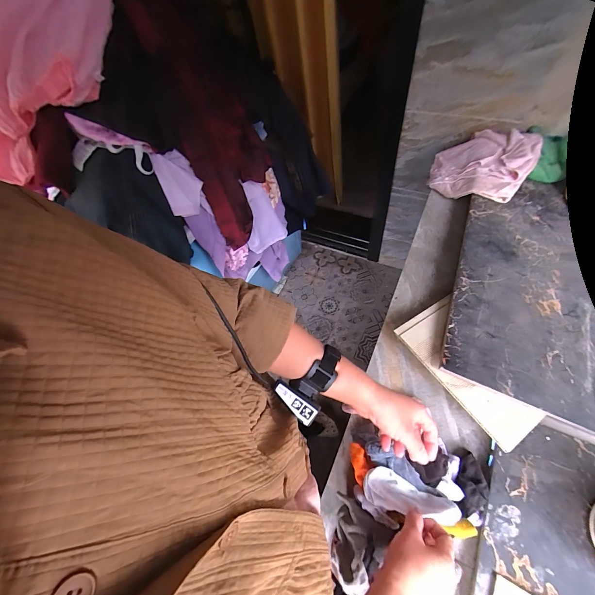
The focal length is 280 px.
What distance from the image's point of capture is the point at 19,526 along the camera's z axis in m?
0.110

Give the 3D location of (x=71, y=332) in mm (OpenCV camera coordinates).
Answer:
(-116, 18, 141)

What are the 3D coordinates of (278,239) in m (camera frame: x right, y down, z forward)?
(-0.066, -0.208, 0.981)

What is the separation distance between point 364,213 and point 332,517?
66.35 inches

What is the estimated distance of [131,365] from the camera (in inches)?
6.21

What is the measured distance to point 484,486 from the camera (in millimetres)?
444

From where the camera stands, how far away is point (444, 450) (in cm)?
48.8

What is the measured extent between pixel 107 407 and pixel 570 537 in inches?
25.11

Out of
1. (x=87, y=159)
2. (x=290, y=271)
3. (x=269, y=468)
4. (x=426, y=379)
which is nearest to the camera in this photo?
(x=269, y=468)

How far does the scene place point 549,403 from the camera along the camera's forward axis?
47.5cm

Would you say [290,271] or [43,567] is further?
[290,271]

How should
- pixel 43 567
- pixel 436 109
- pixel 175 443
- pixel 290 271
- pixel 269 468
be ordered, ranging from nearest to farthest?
pixel 43 567 → pixel 175 443 → pixel 269 468 → pixel 436 109 → pixel 290 271

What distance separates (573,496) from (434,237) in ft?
1.883

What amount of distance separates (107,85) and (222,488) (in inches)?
34.03

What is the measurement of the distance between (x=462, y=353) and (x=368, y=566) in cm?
36.4

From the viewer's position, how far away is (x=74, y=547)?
0.118 metres

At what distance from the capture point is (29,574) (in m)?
0.107

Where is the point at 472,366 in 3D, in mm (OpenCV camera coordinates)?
(320, 126, 503)

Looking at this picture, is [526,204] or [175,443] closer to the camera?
[175,443]

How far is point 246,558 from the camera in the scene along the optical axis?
17.7cm

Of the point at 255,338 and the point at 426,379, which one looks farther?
the point at 426,379

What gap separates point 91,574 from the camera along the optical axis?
116mm

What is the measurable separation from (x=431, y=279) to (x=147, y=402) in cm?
67.9
